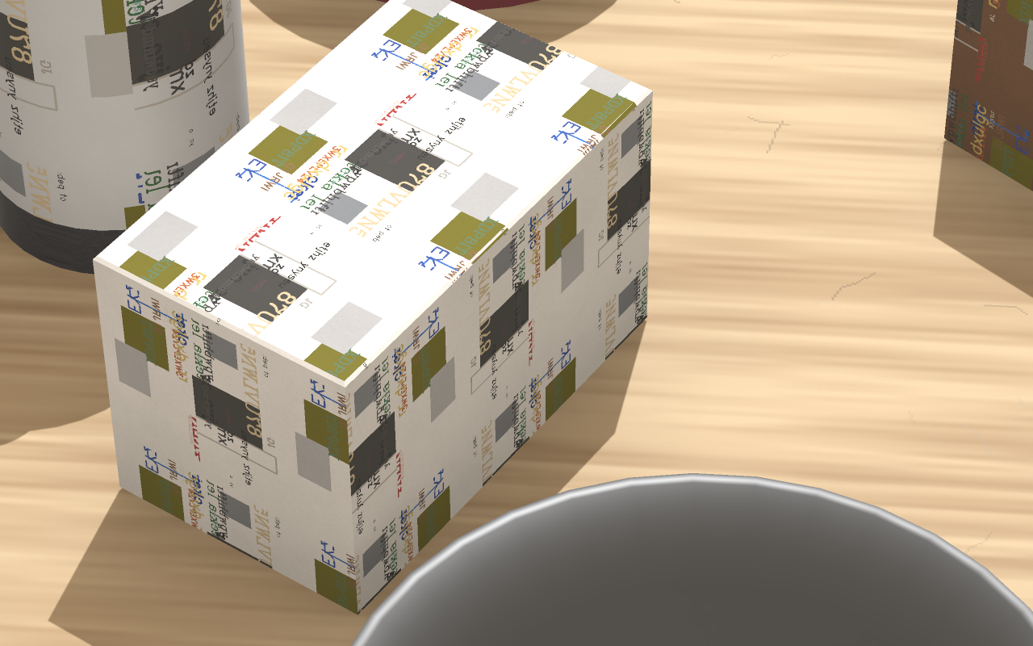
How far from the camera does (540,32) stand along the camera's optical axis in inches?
38.04

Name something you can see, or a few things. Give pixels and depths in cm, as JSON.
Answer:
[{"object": "box", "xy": [377, 292], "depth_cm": 78.9}]

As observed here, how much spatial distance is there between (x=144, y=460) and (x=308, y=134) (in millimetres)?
83

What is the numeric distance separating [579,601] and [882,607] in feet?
0.218

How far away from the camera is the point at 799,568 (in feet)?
2.662

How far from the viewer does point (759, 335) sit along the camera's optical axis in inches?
34.79

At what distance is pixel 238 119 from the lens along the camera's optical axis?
896mm

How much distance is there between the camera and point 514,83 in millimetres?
838

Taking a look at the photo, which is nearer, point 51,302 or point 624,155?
point 624,155

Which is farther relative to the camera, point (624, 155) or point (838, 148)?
point (838, 148)

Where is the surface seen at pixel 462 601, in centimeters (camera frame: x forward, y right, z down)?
(80.0, -1.2, 6.1)

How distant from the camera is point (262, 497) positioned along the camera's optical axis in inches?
32.05

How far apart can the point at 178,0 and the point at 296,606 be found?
14.4 centimetres

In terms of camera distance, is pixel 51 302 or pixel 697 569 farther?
pixel 51 302

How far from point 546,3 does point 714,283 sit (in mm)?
116

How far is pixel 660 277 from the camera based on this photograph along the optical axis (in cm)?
89.9

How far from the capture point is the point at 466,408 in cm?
82.3

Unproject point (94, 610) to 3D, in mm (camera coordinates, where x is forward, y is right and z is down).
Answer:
(822, -95, 64)
